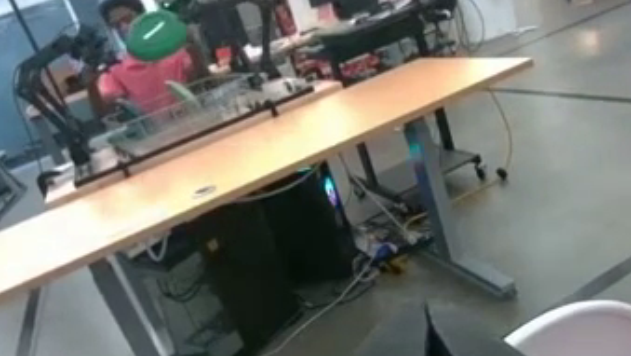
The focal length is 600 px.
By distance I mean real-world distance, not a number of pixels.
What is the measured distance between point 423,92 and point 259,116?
0.725 metres

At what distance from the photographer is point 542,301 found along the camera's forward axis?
78.76 inches

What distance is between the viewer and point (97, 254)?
62.38 inches

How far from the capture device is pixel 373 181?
3.178 meters

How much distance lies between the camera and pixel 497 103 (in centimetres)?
411.6

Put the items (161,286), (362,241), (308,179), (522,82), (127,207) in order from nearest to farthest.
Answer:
(127,207) < (161,286) < (308,179) < (362,241) < (522,82)

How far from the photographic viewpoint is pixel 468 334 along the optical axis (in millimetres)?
85

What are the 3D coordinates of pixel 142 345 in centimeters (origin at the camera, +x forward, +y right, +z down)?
(198.7, -55.9, 54.8)

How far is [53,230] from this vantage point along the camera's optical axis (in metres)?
1.900

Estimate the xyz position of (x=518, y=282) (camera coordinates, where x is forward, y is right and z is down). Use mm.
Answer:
(2157, 753, 386)

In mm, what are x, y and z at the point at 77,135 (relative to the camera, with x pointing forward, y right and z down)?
(2527, -948, -167)

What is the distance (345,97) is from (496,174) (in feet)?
3.789

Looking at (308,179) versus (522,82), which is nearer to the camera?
(308,179)

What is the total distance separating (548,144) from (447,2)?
3.400ft

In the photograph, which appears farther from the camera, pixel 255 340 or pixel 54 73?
pixel 54 73

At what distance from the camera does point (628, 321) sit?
0.859 feet

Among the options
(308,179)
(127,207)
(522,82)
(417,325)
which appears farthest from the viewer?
(522,82)

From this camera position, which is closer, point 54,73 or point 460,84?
point 460,84

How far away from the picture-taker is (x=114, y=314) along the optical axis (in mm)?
1944

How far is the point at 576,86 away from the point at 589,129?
2.672 ft

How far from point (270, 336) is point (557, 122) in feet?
7.197

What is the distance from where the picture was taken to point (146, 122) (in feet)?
8.134

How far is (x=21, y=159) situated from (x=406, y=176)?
116.88 inches
